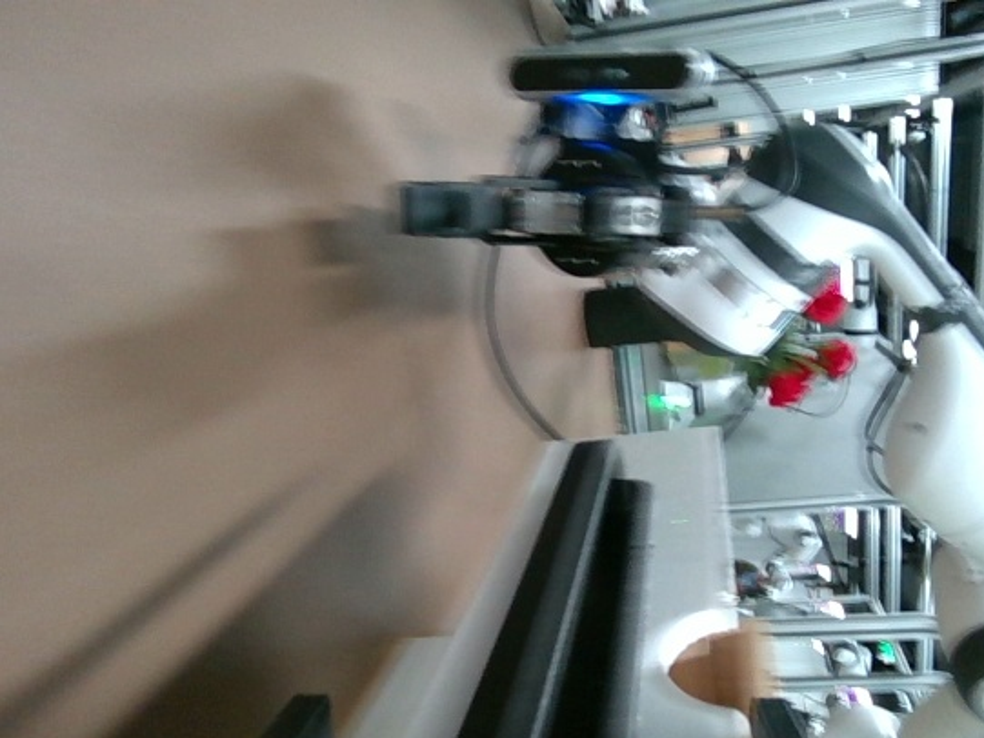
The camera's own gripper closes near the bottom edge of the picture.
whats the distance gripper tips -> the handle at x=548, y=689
0.2 in
